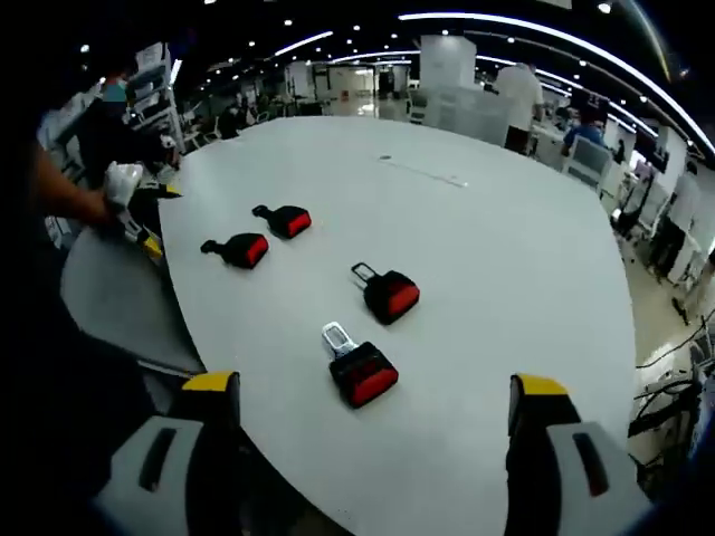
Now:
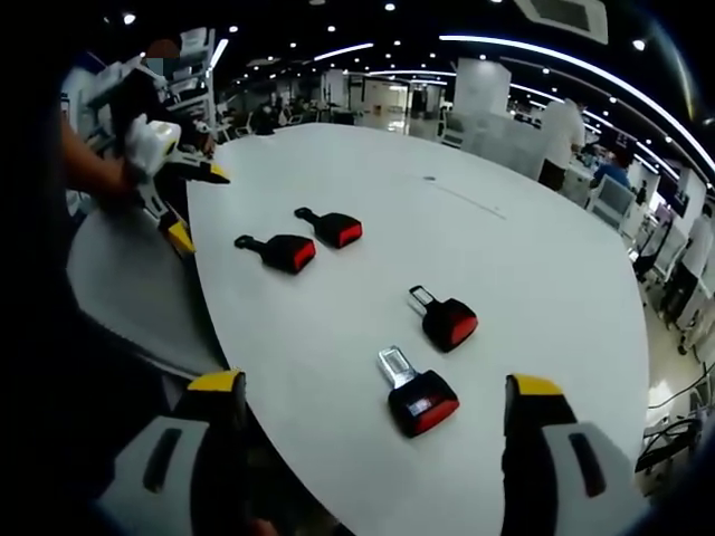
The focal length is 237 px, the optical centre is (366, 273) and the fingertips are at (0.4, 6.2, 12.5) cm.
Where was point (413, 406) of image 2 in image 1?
[351, 376]
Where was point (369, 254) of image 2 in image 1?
[321, 239]
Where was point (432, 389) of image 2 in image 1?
[370, 359]
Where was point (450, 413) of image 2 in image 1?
[393, 383]
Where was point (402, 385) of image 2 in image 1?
[341, 358]
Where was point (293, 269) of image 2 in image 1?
[248, 264]
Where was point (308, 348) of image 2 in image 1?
[264, 334]
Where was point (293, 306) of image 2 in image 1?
[250, 298]
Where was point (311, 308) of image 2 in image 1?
[266, 298]
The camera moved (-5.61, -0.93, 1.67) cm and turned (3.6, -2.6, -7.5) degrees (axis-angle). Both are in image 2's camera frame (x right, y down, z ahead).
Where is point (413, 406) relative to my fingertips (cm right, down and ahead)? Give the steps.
Match in image 1: (351, 376)
Lens distortion: too large to triangulate
Depth ≈ 16.7 cm
Right of the camera ≈ 3.9 cm
Down from the camera ≈ 10.8 cm
From the fingertips = (right, down, depth) - fingertips = (3.9, 10.8, 16.7) - (0.4, 6.2, 12.5) = (3.5, 4.6, 4.2) cm
Is that point where the fingertips would close? no
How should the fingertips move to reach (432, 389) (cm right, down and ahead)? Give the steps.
Match in image 1: (370, 359)
Lens distortion: too large to triangulate
Depth ≈ 17.6 cm
Right of the camera ≈ 5.6 cm
Down from the camera ≈ 9.8 cm
From the fingertips = (right, down, depth) - fingertips = (5.6, 9.8, 17.6) - (0.4, 6.2, 12.5) = (5.2, 3.6, 5.1) cm
Is that point where the fingertips would close? no
